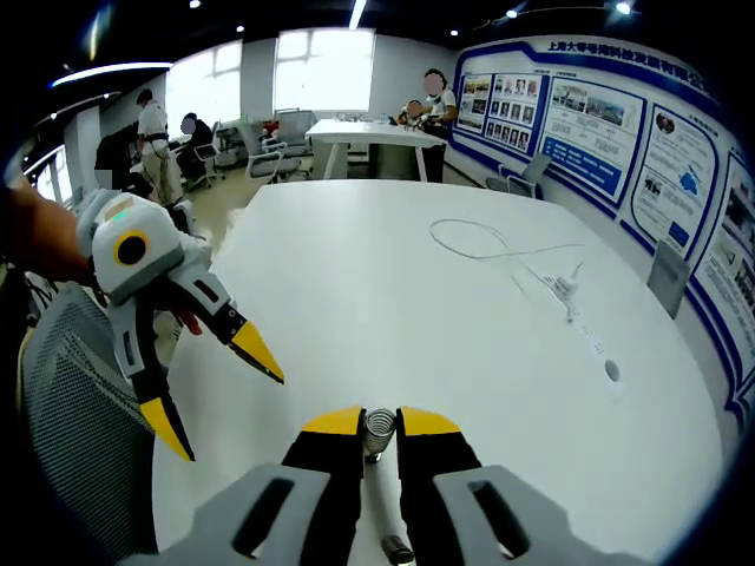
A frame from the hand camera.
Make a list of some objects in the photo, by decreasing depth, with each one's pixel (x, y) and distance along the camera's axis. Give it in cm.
- blue white wall poster: [476, 89], 265.2 cm
- gray mesh chair: [208, 153], 255.6 cm
- gray mesh chair: [294, 124], 247.2 cm
- blue white wall poster: [512, 109], 211.8 cm
- gray mesh chair: [261, 163], 197.0 cm
- gray mesh chair: [526, 184], 195.9 cm
- white desk: [335, 132], 164.3 cm
- white desk: [562, 369], 25.1 cm

